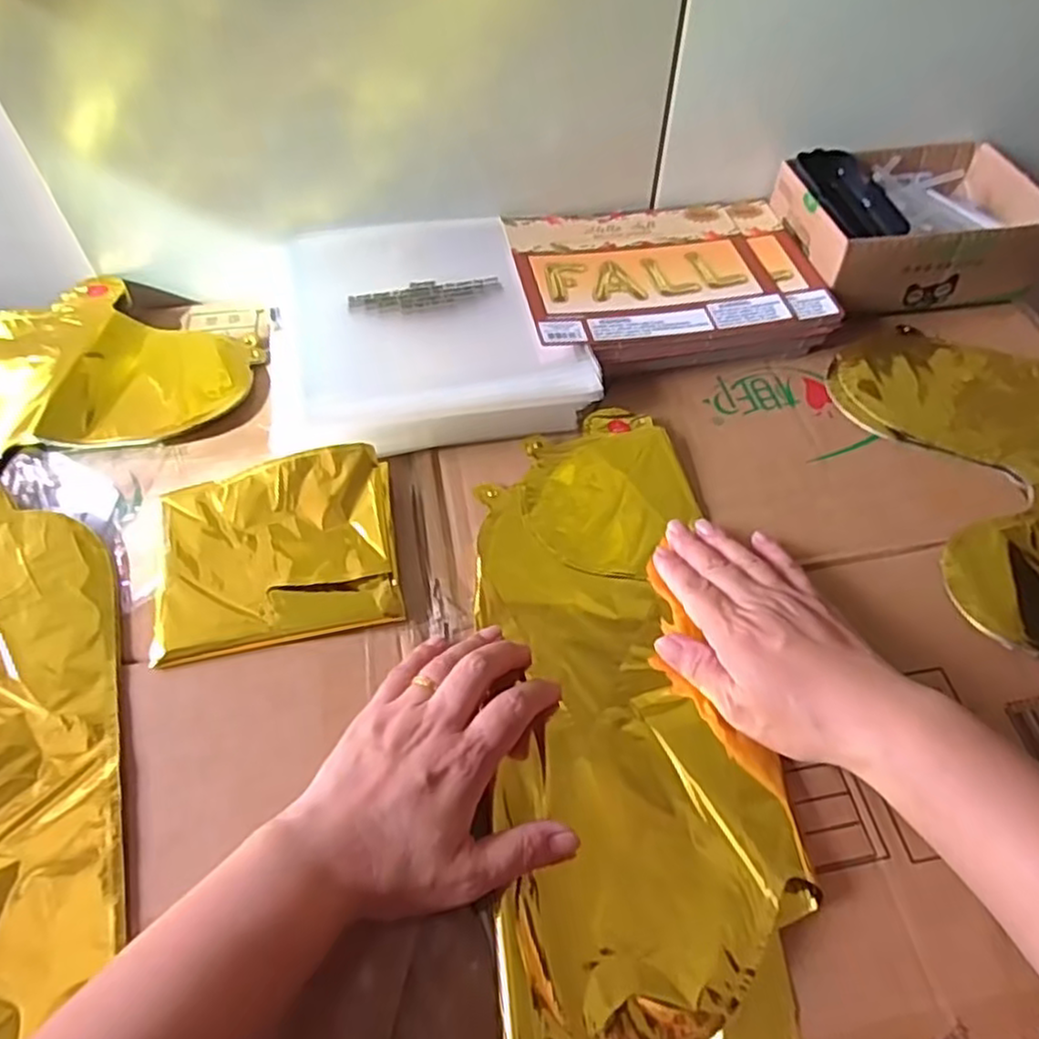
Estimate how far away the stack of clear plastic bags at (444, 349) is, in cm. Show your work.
Edge pixels: (269, 366), (600, 368)
Physical size ≈ 24.4 cm
Size in the image = √((600 - 269)² + (368 - 366)²) = 331 px
Focal length ≈ 730 px
Distance = focal length · physical size / size in the image = 730 · 24.4 / 331 = 53.8 cm
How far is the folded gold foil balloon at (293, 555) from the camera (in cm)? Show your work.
Edge pixels: (154, 599), (396, 550)
Physical size ≈ 14.7 cm
Size in the image = √((396 - 154)² + (599 - 550)²) = 247 px
Distance = focal length · physical size / size in the image = 730 · 14.7 / 247 = 43.4 cm
